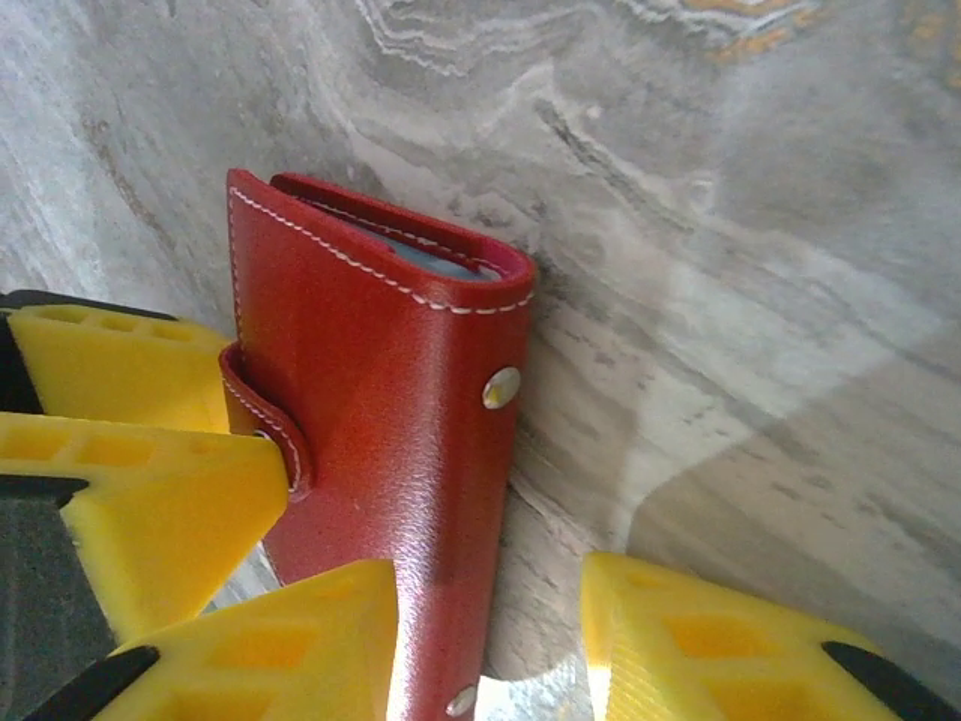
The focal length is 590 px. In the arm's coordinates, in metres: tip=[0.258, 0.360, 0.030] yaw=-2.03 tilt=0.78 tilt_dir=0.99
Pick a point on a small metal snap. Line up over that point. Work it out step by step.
Small metal snap: pixel (502, 386)
Going straight down, the gripper lands at: (546, 541)
Offset right in the image ≈ 0.001 m
Offset up in the image ≈ 0.033 m
Image right, in the arm's axes = (cos(yaw), sin(yaw)) = (cos(-2.03), sin(-2.03)) = (-0.443, -0.896)
Image up, in the arm's axes = (-sin(yaw), cos(yaw)) = (0.896, -0.443)
Move = offset right · image right + offset up · image up = 0.001 · (-0.443, -0.896) + 0.033 · (0.896, -0.443) = (0.029, -0.016) m
New position = tip + move = (0.258, 0.360) + (0.029, -0.016) = (0.287, 0.344) m
Distance to move = √(0.029² + (-0.016)²) = 0.033 m
Already lined up (within 0.02 m)? 0.033 ≥ 0.02, so no
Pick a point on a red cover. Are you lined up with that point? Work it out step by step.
Red cover: pixel (365, 356)
Going straight down, the gripper lands at: (546, 541)
Offset right in the image ≈ -0.020 m
Offset up in the image ≈ 0.035 m
Image right, in the arm's axes = (cos(yaw), sin(yaw)) = (cos(-2.03), sin(-2.03)) = (-0.443, -0.896)
Image up, in the arm's axes = (-sin(yaw), cos(yaw)) = (0.896, -0.443)
Move = offset right · image right + offset up · image up = -0.020 · (-0.443, -0.896) + 0.035 · (0.896, -0.443) = (0.040, 0.002) m
New position = tip + move = (0.258, 0.360) + (0.040, 0.002) = (0.298, 0.362) m
Distance to move = √(0.040² + 0.002²) = 0.040 m
Lined up (within 0.02 m)? 0.040 ≥ 0.02, so no
